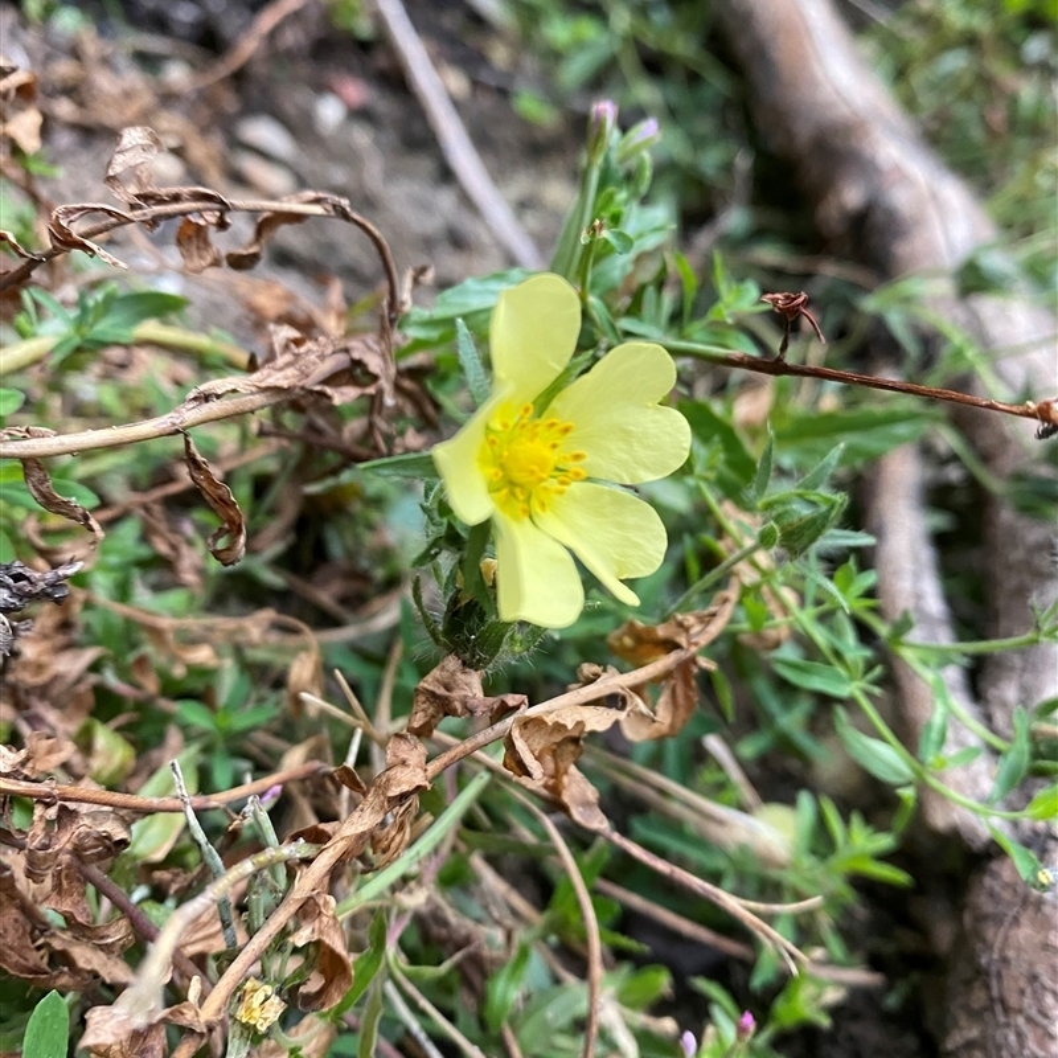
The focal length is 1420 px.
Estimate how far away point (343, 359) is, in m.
0.111
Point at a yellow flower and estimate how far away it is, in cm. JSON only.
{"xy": [564, 458], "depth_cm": 9.9}
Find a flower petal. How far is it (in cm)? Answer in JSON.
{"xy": [626, 415], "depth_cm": 9.8}
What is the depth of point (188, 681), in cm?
12.1
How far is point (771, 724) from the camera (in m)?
0.139
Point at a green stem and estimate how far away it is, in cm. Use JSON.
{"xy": [417, 848], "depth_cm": 10.2}
